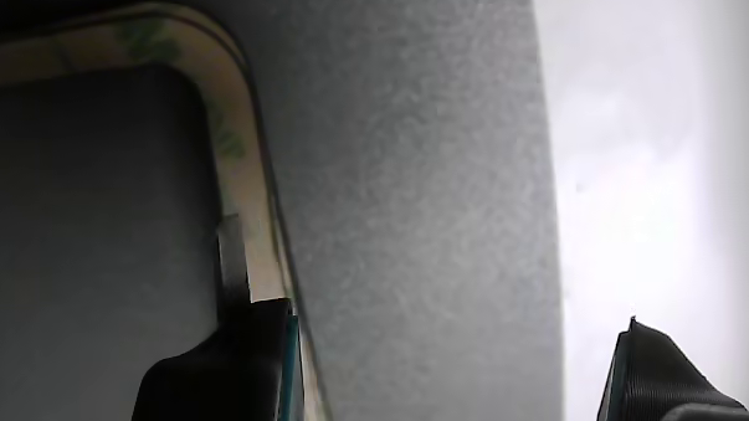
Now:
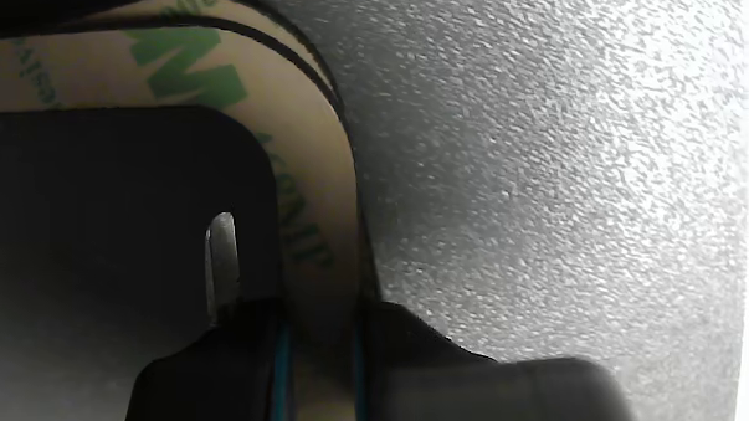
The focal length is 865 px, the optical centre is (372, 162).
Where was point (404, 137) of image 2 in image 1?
[306, 110]
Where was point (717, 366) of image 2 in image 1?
[535, 304]
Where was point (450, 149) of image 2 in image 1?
[335, 121]
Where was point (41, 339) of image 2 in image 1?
[52, 241]
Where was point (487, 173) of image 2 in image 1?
[359, 138]
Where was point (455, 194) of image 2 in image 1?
[337, 151]
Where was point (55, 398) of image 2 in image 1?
[54, 289]
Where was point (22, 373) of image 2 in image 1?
[33, 268]
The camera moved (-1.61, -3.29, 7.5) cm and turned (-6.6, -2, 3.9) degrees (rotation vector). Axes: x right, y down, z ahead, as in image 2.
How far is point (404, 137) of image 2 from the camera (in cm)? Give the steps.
Match in image 1: (306, 110)
Lens distortion: small
Corrected for the turn = (306, 110) rotated by (6.6, 2, -3.9) degrees = (329, 13)
Shift in y = 13 - 137 = -124 px
Pixels from centre = 13 - 162 = -149 px
Depth = (focal length * move down - pixels from centre * move ahead) / shift = (865 * (-3.29) - (-149) * 7.5) / (-124) = (-2845.85 - (-1117.5)) / (-124) = -1728.35 / (-124) = 13.9 cm
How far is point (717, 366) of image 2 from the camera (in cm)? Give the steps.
Match in image 1: (535, 304)
Lens distortion: too large to triangulate
Estimated depth: about 15.8 cm
